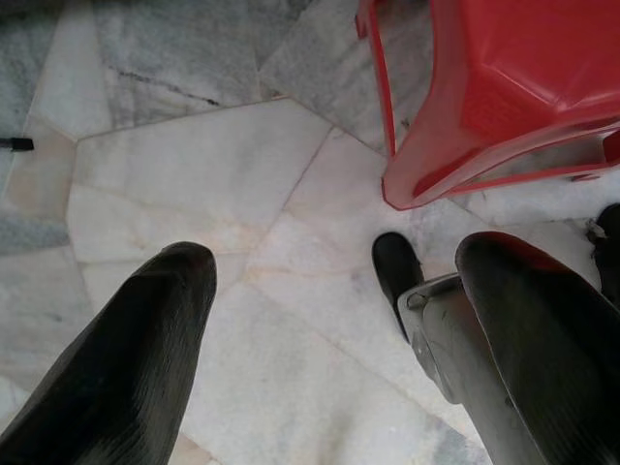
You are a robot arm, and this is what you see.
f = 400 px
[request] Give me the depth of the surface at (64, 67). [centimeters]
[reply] 71.1 centimeters, roughly.
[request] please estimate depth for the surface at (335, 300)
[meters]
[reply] Somewhere near 0.665 meters.
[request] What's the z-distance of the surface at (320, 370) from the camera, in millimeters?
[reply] Looks like 677 millimeters.
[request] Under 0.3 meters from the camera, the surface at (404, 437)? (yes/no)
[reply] No
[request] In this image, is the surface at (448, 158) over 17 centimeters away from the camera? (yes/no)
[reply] Yes
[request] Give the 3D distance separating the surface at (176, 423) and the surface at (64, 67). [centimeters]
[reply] 83.7 centimeters
